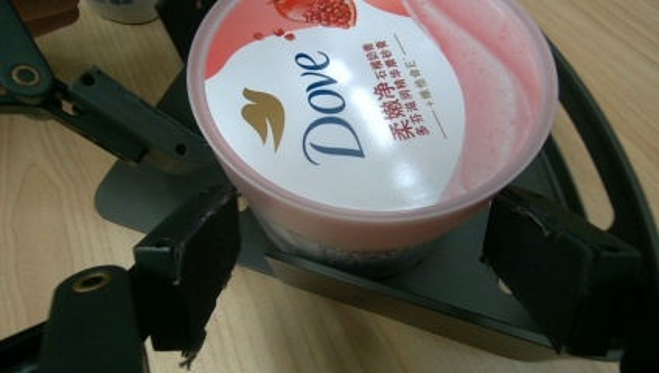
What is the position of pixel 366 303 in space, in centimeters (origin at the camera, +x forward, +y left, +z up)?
(12.3, -1.4, -4.3)

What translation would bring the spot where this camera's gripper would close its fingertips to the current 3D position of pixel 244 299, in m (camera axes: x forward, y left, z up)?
(0.028, 0.044, -0.040)

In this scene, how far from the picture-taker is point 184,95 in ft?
0.621

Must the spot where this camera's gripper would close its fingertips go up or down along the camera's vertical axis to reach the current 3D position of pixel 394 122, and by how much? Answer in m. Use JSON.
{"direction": "up", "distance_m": 0.020}

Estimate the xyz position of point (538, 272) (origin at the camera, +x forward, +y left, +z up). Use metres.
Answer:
(0.073, -0.045, -0.019)

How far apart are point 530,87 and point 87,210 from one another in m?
0.184

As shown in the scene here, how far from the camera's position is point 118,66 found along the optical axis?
203 mm

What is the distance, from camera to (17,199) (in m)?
0.163

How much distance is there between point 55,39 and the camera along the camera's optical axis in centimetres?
21.5

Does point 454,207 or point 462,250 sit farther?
point 462,250

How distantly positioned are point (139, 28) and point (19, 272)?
0.158 metres

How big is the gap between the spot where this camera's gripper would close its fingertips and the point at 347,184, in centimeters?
4.7

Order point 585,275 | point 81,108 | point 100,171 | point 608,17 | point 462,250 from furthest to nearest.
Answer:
point 608,17, point 100,171, point 462,250, point 81,108, point 585,275

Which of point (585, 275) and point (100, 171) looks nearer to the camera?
point (585, 275)

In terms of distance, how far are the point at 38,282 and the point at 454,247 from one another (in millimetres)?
181

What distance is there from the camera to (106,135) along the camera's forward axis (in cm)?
8.9

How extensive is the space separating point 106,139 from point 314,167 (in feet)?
0.200

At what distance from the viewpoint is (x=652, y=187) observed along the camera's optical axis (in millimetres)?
161

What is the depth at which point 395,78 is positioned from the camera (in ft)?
0.251

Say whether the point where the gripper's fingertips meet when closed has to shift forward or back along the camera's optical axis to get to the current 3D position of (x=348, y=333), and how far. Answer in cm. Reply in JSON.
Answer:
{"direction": "forward", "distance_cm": 2.1}

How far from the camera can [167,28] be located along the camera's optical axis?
183mm

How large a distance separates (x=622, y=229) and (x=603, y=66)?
0.428 ft

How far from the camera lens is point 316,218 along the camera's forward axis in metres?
0.065

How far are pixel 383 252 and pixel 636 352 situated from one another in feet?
0.163

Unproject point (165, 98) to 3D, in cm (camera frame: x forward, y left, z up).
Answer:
(18.9, 9.2, 4.9)

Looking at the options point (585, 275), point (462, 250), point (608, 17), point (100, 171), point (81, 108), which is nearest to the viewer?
point (585, 275)

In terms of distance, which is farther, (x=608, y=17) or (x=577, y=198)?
(x=608, y=17)
